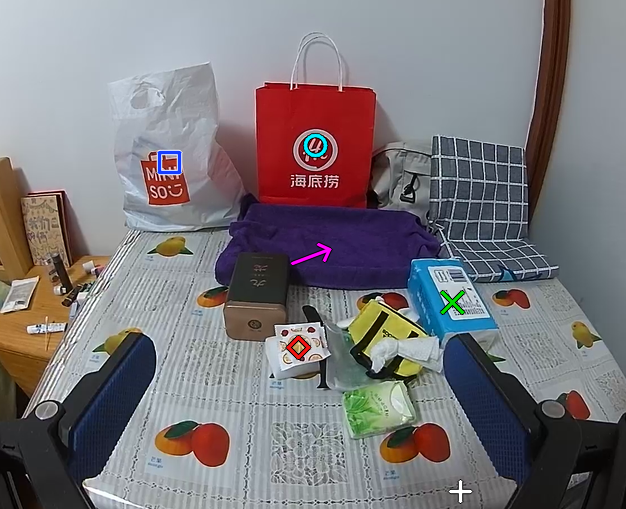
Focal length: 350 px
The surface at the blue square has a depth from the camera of 55.0 cm.
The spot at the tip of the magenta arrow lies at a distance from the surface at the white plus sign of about 46.8 cm.
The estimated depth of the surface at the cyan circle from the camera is 64.4 cm.
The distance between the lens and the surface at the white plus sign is 28.3 cm.
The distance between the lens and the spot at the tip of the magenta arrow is 64.5 cm.
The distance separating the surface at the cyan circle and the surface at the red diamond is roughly 40.2 cm.
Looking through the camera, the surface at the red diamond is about 40.5 cm away.
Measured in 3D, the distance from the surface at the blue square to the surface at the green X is 51.0 cm.
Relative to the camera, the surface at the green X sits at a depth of 45.4 cm.
